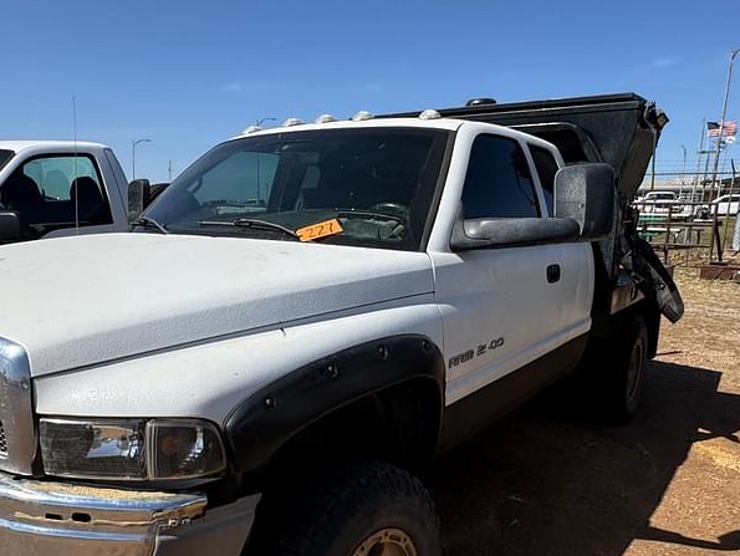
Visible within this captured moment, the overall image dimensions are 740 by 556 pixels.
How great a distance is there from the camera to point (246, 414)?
1789 millimetres

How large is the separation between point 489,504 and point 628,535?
0.71m

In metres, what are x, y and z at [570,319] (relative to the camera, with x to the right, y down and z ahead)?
(1.11, 0.24, 4.17)

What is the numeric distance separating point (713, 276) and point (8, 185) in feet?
42.7

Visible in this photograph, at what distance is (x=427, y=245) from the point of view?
9.15 feet

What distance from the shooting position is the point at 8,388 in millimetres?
1675

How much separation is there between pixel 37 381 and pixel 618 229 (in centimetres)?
433

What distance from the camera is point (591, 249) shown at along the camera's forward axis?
14.8 feet

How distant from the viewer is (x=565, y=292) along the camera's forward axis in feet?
13.3

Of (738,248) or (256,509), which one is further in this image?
(738,248)

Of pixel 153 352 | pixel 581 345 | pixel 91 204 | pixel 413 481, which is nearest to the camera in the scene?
pixel 153 352

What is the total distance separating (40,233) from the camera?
4.91 m

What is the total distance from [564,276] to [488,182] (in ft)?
3.05

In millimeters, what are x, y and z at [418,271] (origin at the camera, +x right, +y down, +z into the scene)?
(169, -18, 2660)

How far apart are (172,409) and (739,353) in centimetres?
791

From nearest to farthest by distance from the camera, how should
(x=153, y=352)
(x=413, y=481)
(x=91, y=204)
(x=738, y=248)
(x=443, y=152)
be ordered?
(x=153, y=352)
(x=413, y=481)
(x=443, y=152)
(x=91, y=204)
(x=738, y=248)

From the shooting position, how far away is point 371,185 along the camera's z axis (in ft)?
10.1

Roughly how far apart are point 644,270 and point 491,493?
262 cm

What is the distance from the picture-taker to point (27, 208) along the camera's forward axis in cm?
506

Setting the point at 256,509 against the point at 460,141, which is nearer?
the point at 256,509

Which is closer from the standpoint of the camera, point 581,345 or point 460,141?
point 460,141

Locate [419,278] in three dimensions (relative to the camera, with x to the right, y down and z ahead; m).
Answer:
(0.17, 0.00, 2.66)

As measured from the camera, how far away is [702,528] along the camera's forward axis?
12.7 feet
